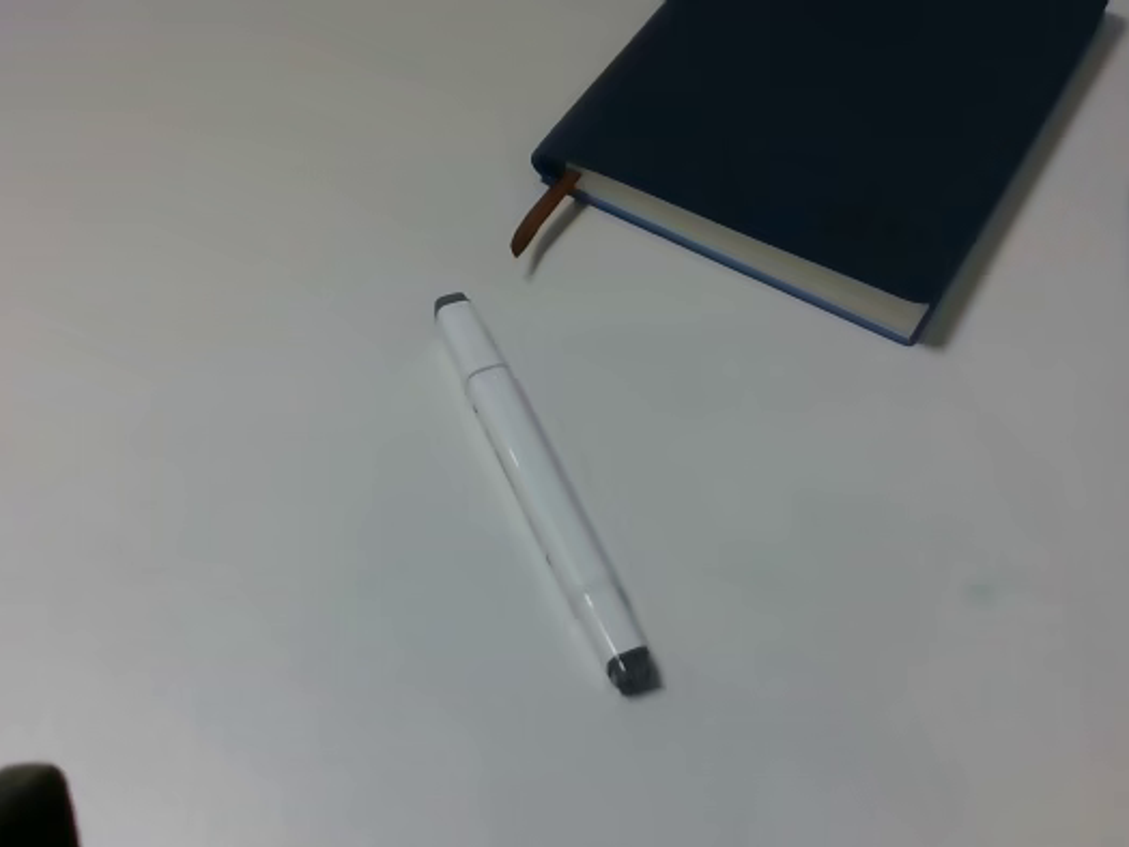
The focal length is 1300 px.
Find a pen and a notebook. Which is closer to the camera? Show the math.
Pen: at (538, 491), depth ≈ 41.5 cm
Notebook: at (833, 130), depth ≈ 48.4 cm
Depths: 41.5 < 48.4
Closer to the camera: pen
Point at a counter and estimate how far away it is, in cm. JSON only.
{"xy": [201, 540], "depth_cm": 40.7}
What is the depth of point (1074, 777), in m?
0.11
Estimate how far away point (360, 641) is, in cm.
38.7
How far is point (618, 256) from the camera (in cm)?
47.3
